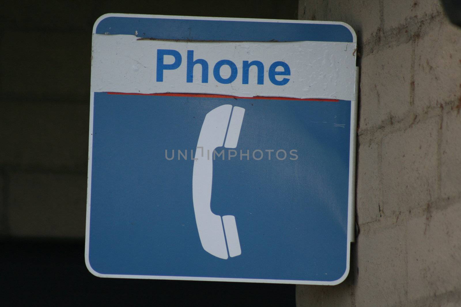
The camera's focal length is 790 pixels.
1. Report the depth value at the white sign border seen at (230,280).
Around 1.33 m.
2. The point at (395,229): less than 2 m from camera? (Y/N)
Y.
3. At what distance from the camera does the white band on sign seen at (224,67) appear?
Around 1.34 m.
4. Distance of the point at (90,226) from the lens?
Around 1.34 m.
